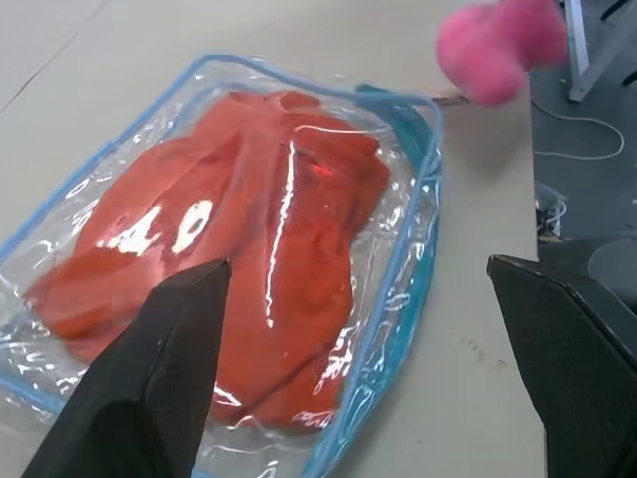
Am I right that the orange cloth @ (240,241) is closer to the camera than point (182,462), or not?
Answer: No
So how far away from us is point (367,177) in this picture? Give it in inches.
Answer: It's 9.1 inches away.
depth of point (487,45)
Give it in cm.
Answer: 24.5 centimeters or so.
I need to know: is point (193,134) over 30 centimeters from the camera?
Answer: No
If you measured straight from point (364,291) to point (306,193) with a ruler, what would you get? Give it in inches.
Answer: Best guess: 2.2 inches.
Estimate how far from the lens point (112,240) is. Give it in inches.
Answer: It's about 7.8 inches away.
